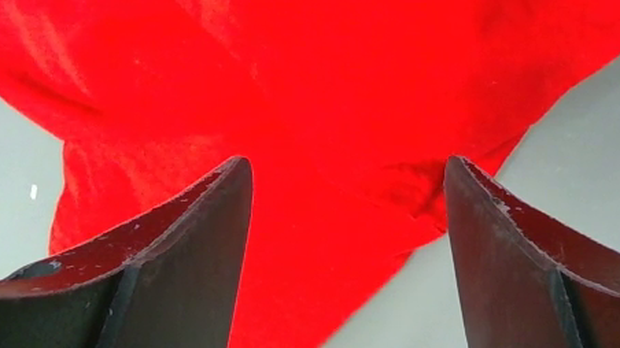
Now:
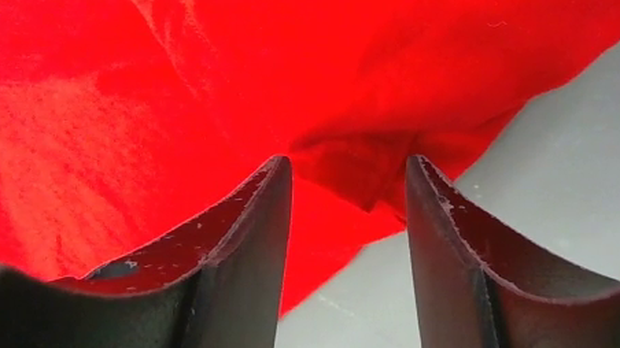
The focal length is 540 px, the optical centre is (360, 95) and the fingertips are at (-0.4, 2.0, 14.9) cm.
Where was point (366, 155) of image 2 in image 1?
[410, 179]
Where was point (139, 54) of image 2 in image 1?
[256, 116]
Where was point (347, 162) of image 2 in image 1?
[401, 183]
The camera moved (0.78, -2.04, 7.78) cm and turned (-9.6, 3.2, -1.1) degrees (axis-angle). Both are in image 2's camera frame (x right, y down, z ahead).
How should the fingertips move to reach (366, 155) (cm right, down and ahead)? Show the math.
Same point in image 1: (410, 179)
Lens distortion: small
Corrected for the turn = (410, 179) rotated by (9.6, -3.2, 1.1) degrees = (378, 88)
Parallax in y = 88 - 155 = -67 px
Pixels from centre = 88 - 95 = -7 px
Depth = (focal length · move down - pixels from centre · move ahead) / parallax = (540 · (-2.04) - (-7) · 7.78) / (-67) = (-1101.6 - (-54.46)) / (-67) = -1047.14 / (-67) = 15.6 cm
Right of the camera = (x - centre x) · depth / focal length = (366 - 360) · 15.6 / 540 = 0.2 cm
Down from the camera = (y - centre y) · depth / focal length = (155 - 95) · 15.6 / 540 = 1.7 cm
Offset = (right, down, depth) - fingertips = (0.2, 1.7, 15.6) - (-0.4, 2.0, 14.9) = (0.6, -0.3, 0.7) cm
Between the fingers? maybe
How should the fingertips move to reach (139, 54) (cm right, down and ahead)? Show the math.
Same point in image 1: (256, 116)
Lens distortion: small
Corrected for the turn = (256, 116) rotated by (9.6, -3.2, 1.1) degrees = (224, 22)
Parallax in x = 224 - 139 = 85 px
Pixels from centre = 224 - 360 = -136 px
Depth = (focal length · move right - pixels from centre · move ahead) / parallax = (540 · 0.78 - (-136) · 7.78) / 85 = (421.2 - (-1058.08)) / 85 = 1479.28 / 85 = 17.4 cm
Right of the camera = (x - centre x) · depth / focal length = (139 - 360) · 17.4 / 540 = -7.1 cm
Down from the camera = (y - centre y) · depth / focal length = (54 - 95) · 17.4 / 540 = -1.3 cm
Offset = (right, down, depth) - fingertips = (-7.1, -1.3, 17.4) - (-0.4, 2.0, 14.9) = (-6.7, -3.3, 2.5) cm
Between the fingers? no
